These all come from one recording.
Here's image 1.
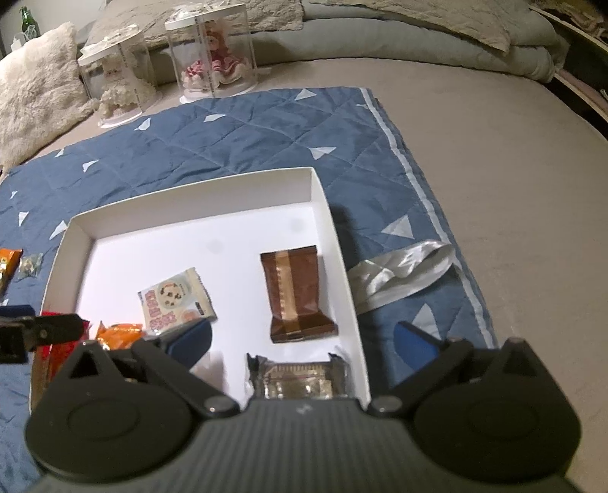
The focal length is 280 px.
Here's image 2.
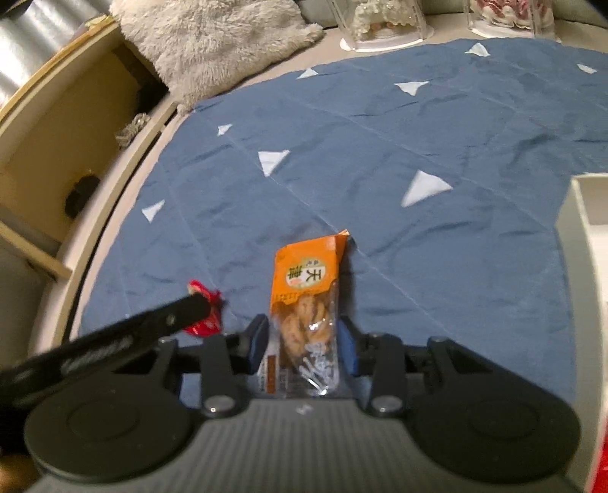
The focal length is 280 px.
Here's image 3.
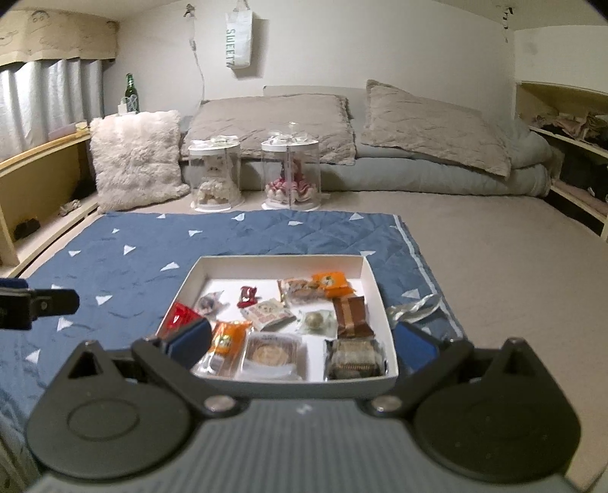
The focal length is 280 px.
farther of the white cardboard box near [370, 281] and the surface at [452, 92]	The surface at [452, 92].
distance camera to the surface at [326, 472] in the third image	3.8cm.
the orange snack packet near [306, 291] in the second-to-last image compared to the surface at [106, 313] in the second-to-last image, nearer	The orange snack packet near [306, 291] in the second-to-last image.
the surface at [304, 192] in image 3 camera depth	89.4cm.
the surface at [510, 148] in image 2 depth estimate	18.4cm.
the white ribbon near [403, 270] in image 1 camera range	25.7cm.
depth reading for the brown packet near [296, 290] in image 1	25.2cm.
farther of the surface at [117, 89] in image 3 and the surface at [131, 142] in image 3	The surface at [117, 89] in image 3.
